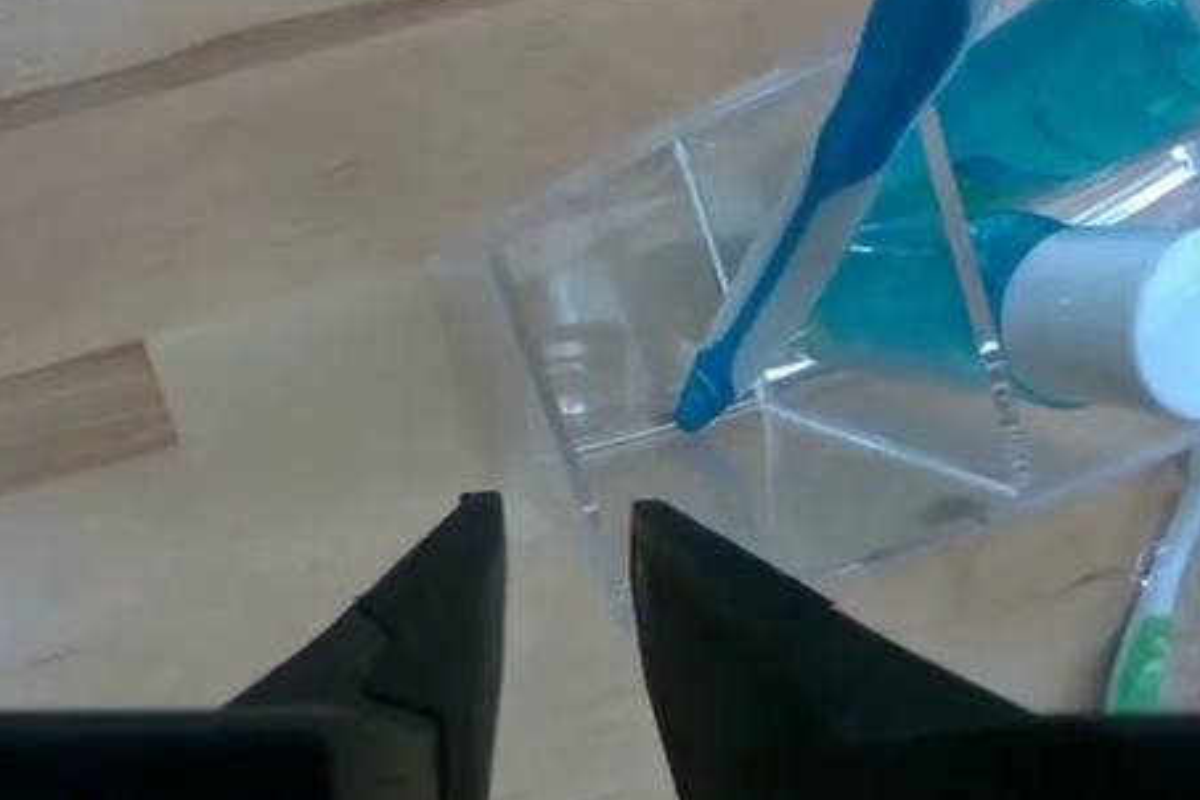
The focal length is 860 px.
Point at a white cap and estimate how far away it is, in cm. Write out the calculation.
Location: (1150, 319)
Edges: (1149, 229), (1149, 411)
Apparent span = 411 - 229 = 182 px
Actual span ≈ 2.2 cm
Depth = focal length * actual span / apparent span = 860 * 2.2 / 182 = 10.4 cm
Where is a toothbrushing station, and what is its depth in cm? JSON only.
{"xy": [621, 215], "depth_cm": 18.2}
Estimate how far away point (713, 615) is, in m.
0.08
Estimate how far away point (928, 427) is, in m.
0.20
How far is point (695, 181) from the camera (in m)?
0.18
